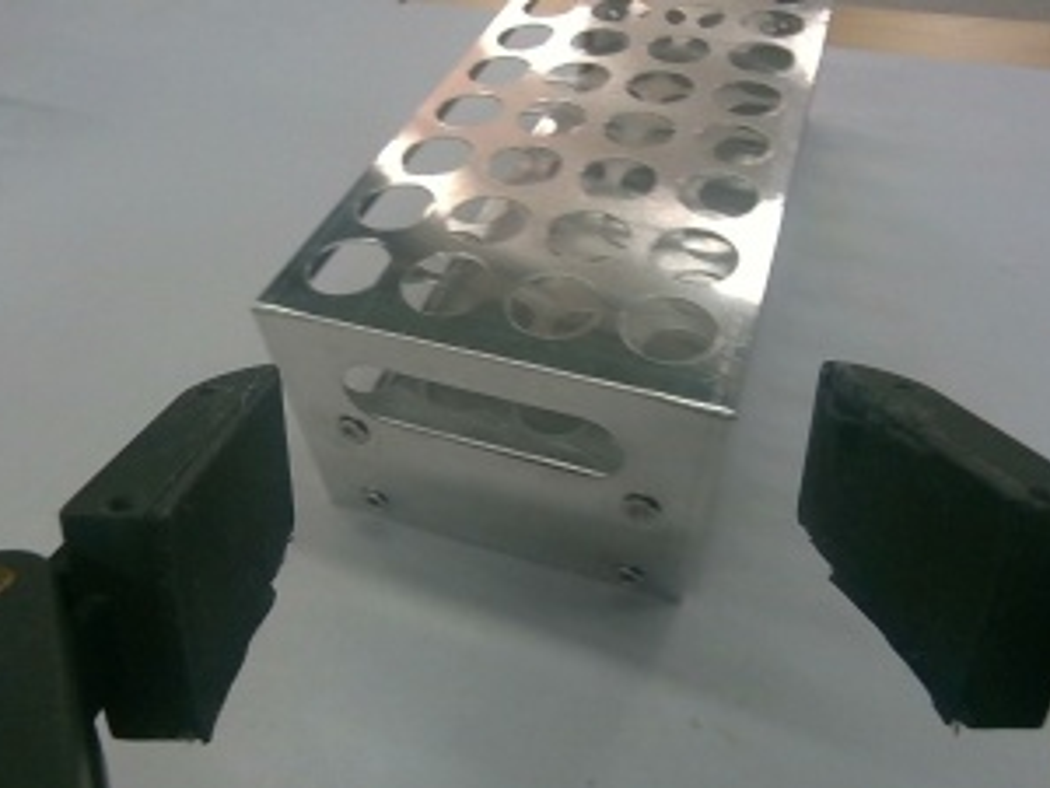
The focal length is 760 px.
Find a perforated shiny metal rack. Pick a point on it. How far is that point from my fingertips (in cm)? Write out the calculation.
Where the fingertips would meet: at (552, 464), depth ≈ 11.2 cm
Perforated shiny metal rack: at (505, 313), depth ≈ 15.4 cm
Ahead = object depth - fingertip depth = 15.4 - 11.2 = 4.2 cm
Right of the fingertips ≈ -0.6 cm
Down from the fingertips ≈ -2.8 cm
Straight-line distance = √(ahead² + right² + down²) = √(4.2² + (-0.6)² + (-2.8)²) = 5.1 cm
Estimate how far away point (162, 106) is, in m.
0.382
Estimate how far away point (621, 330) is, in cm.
14.9
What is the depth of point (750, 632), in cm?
18.5
